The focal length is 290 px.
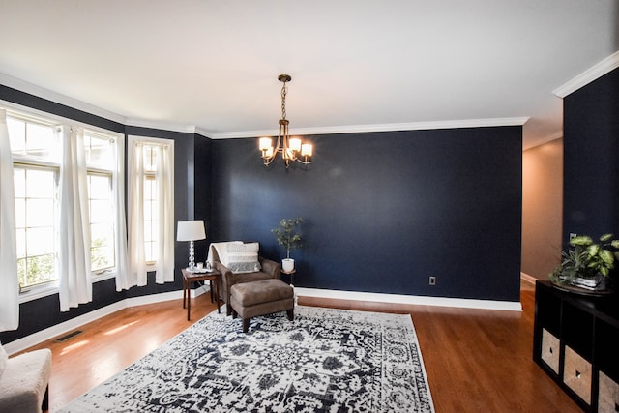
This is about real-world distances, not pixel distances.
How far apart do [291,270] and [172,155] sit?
2.63m

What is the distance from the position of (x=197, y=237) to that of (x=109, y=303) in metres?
1.51

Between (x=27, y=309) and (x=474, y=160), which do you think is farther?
(x=474, y=160)

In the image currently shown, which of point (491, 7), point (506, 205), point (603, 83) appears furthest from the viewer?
point (506, 205)

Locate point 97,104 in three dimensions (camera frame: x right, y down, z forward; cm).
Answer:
(-272, -130, 369)

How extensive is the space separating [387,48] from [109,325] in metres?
4.37

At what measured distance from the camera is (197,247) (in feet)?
16.0

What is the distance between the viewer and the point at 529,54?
93.7 inches

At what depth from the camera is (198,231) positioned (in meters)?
4.18

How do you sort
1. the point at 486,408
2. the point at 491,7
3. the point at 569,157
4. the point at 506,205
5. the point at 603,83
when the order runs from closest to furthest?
the point at 491,7 < the point at 486,408 < the point at 603,83 < the point at 569,157 < the point at 506,205

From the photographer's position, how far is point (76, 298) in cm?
347

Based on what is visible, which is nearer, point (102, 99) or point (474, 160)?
point (102, 99)

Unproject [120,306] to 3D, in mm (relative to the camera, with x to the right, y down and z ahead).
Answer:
(-2748, 1448, 4188)

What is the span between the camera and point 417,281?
4.45 metres

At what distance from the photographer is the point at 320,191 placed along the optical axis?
15.7 ft

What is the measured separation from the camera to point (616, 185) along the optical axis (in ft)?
8.20

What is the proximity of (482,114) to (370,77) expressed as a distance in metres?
2.11

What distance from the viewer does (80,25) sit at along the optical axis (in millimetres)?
1997

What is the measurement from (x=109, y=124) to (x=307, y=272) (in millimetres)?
3657

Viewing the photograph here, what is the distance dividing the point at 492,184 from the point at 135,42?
15.0 ft

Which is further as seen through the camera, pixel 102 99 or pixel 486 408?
pixel 102 99

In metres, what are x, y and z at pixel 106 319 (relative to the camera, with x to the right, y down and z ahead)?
(-2.69, 1.50, 3.82)

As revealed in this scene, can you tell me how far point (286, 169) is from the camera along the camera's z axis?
16.1 ft
